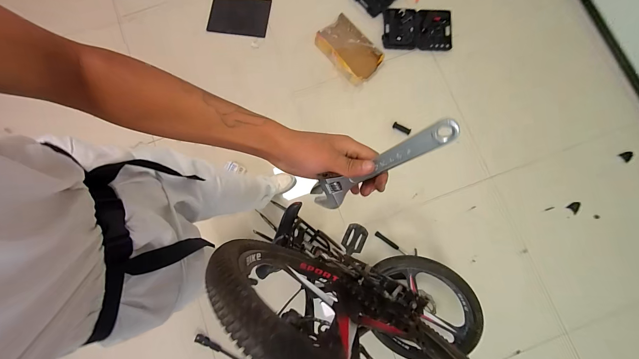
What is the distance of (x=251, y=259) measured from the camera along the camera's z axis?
488 millimetres

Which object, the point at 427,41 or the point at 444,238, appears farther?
the point at 427,41

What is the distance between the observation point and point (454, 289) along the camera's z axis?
1.050m

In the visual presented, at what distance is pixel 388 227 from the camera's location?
4.455ft

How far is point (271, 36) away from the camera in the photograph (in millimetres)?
1525

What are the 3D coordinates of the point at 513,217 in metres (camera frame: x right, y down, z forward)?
(0.966, 0.191, 1.338)

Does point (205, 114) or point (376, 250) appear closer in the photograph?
point (205, 114)

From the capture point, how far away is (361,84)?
57.94 inches

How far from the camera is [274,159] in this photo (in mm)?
321

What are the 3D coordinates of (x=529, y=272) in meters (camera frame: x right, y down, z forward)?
(1.010, 0.445, 1.289)

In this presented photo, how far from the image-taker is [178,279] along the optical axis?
1.619ft

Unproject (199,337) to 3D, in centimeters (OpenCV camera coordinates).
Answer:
(-57.4, 75.6, 128.1)

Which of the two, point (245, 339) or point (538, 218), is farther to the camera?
point (538, 218)

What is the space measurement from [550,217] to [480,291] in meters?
0.513

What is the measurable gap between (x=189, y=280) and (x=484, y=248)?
132.1cm

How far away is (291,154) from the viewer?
11.82 inches

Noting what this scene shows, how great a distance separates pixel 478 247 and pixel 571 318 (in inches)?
19.46

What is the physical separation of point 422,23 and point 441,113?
583mm

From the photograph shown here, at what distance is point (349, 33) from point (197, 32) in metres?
0.855

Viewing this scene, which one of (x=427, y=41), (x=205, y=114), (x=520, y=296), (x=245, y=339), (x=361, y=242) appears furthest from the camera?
(x=427, y=41)

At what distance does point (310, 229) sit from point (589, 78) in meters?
1.879

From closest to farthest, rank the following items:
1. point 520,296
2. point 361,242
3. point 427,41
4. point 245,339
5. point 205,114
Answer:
point 245,339
point 205,114
point 361,242
point 520,296
point 427,41

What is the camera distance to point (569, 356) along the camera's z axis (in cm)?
130.1
